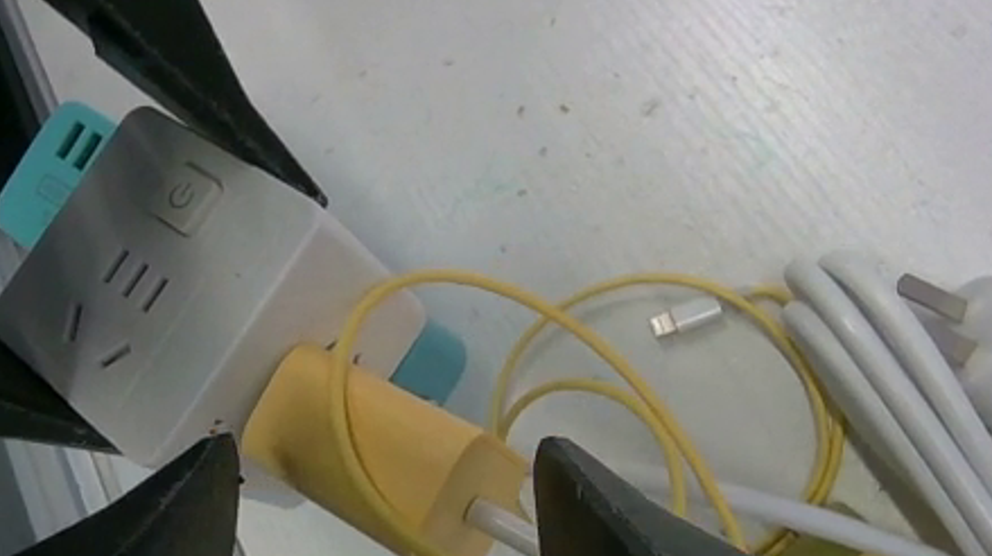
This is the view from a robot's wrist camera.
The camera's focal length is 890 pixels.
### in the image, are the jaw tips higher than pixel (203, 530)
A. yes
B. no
A

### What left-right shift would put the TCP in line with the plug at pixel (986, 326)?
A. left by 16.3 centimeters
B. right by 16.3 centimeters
B

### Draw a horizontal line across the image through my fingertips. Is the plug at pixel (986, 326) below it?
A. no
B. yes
A

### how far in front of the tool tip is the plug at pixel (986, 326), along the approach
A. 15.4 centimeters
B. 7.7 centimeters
B

